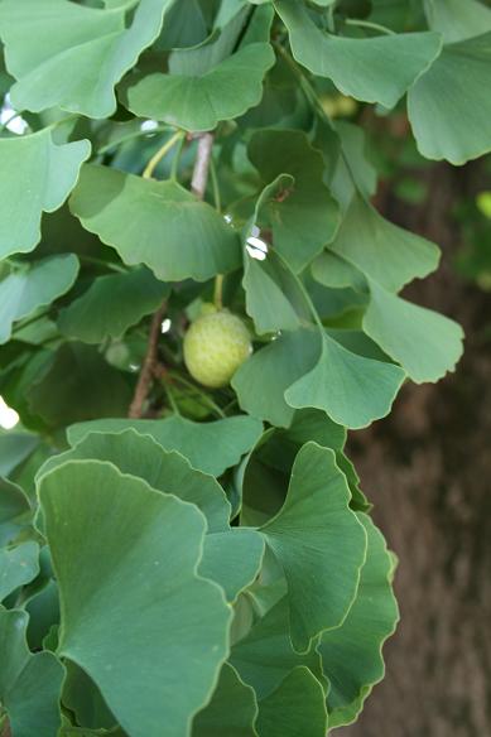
### How far into the scene is the green leaf at (361,634), counting from the camera? Reply in plain English.
In this image, the depth of the green leaf at (361,634) is roughly 43cm.

### Can you measure the branch at (158,317) to the green leaf at (361,634)? Reply in plain English.
The vector from the branch at (158,317) to the green leaf at (361,634) has a length of 13cm.

### In this picture, how far from the camera is the spot at pixel (342,376)? Reply in plain English.
The spot at pixel (342,376) appears at a camera distance of 45cm.

### In this picture, how far from the camera is the ginkgo fruit at (216,347)? Reply in plain English.
The camera depth at the ginkgo fruit at (216,347) is 49cm.

